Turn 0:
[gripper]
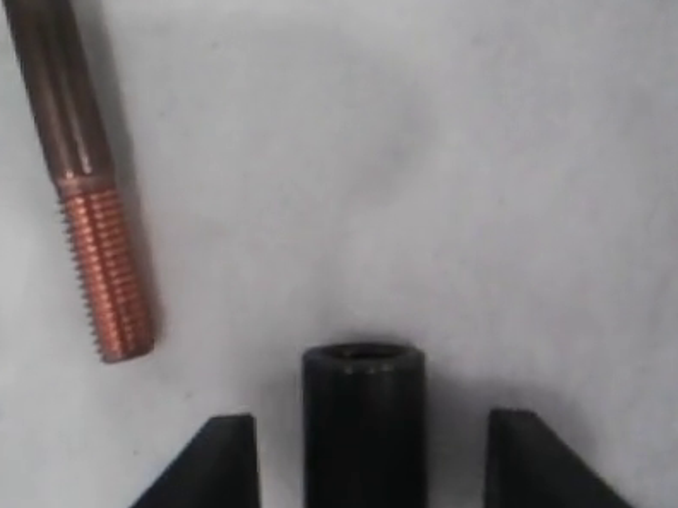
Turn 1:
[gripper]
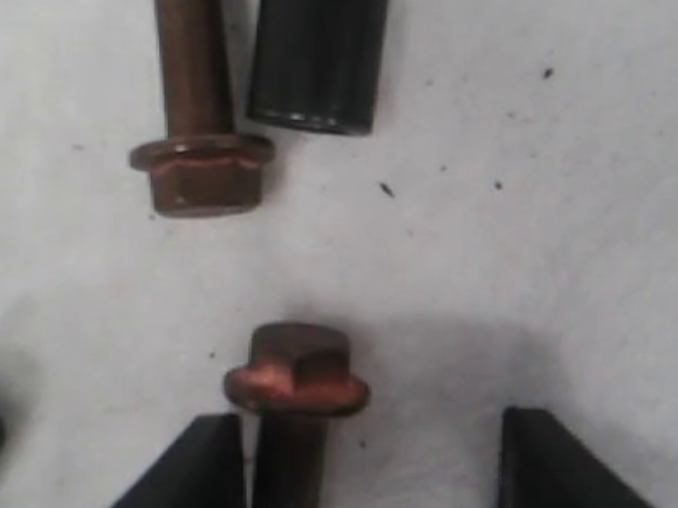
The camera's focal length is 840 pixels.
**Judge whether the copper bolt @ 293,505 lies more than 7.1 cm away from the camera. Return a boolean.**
true

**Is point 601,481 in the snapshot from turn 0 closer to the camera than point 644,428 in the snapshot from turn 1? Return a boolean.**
true

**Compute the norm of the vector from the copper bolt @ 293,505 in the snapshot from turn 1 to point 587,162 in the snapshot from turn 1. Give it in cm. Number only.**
6.4

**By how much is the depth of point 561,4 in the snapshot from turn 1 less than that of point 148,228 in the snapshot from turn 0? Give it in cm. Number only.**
2.0

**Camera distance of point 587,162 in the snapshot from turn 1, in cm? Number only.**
11.9

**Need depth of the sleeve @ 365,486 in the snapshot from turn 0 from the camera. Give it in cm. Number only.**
11.7

